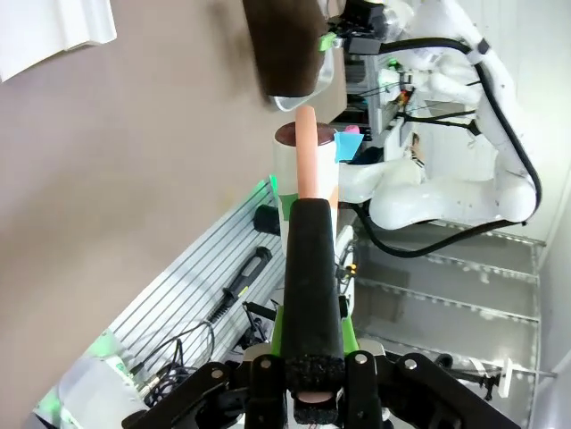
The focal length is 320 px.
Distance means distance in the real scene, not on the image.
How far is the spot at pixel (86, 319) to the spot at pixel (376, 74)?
My estimate is 1.820 meters.
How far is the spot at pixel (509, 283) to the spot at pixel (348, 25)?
My estimate is 3.629 meters.
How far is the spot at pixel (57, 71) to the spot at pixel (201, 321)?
My estimate is 0.658 meters.
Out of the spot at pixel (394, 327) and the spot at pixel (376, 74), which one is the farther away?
Probably the spot at pixel (394, 327).
